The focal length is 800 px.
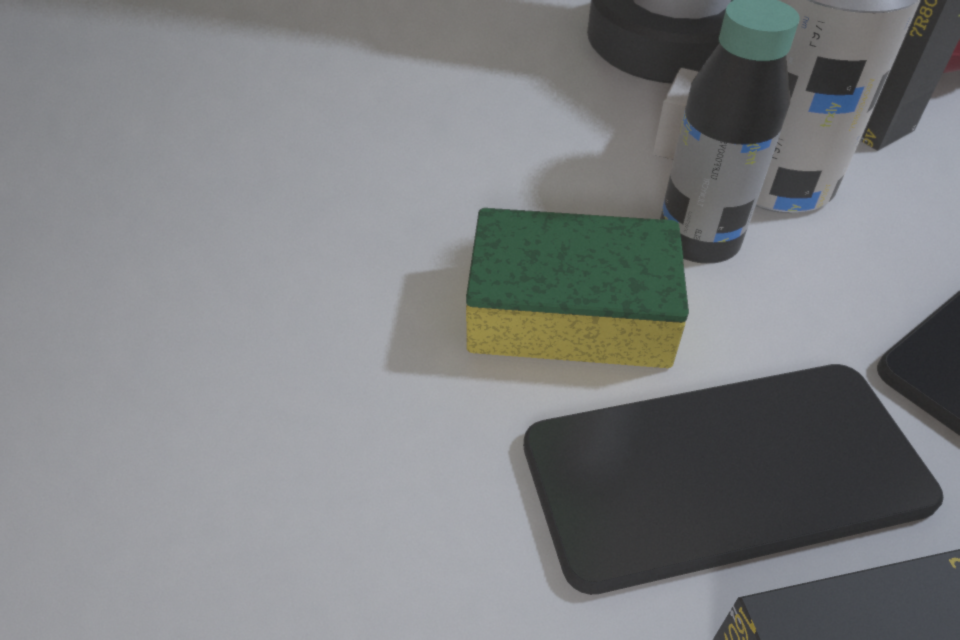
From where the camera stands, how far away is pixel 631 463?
0.321 meters

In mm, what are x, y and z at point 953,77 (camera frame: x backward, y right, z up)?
(-533, 316, 162)

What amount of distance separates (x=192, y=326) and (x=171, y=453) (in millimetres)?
71

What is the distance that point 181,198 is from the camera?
0.442 metres

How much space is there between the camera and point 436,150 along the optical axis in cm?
47.4

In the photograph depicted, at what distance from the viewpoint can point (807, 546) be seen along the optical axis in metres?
0.306

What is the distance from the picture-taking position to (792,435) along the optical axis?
33.0 centimetres

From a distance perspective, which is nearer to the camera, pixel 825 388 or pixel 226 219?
pixel 825 388

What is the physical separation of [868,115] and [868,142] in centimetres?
8.8

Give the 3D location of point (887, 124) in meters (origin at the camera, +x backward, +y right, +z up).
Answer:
(-0.463, 0.237, 0.114)

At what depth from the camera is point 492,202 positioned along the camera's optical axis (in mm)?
442

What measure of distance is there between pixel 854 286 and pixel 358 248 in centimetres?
25.3

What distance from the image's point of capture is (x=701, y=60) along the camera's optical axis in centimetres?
50.8

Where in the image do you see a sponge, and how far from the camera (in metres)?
(576, 288), 0.345 metres

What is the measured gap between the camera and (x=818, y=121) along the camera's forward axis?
0.390 meters

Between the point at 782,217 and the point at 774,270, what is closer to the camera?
the point at 774,270

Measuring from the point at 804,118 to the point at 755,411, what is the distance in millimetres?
153

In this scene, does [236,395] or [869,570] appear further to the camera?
[236,395]
